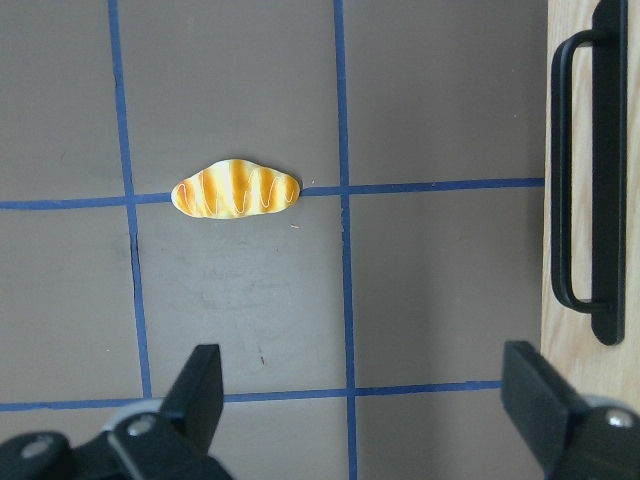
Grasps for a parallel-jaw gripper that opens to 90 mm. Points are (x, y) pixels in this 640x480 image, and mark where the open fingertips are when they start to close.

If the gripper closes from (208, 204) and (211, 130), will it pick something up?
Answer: No

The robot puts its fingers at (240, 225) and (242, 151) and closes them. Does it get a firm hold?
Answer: Yes

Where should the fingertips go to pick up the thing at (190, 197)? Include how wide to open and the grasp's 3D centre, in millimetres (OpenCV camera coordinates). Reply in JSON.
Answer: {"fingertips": [[236, 150], [239, 226]], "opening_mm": 82, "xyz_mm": [-99, -54, 512]}

